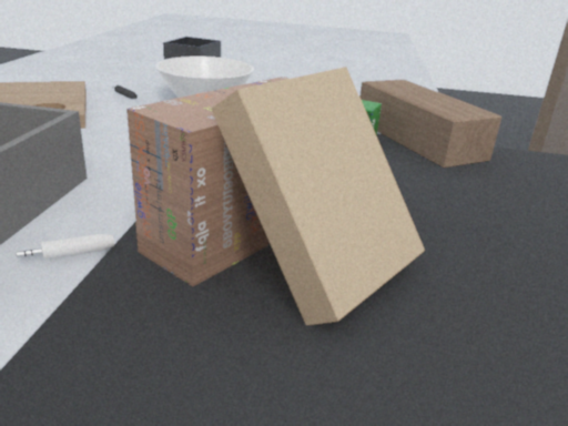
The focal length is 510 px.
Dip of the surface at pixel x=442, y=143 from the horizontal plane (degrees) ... 90
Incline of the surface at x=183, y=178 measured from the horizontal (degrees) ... 90
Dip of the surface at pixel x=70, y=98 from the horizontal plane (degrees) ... 0
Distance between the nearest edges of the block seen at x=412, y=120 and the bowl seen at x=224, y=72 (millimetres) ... 125
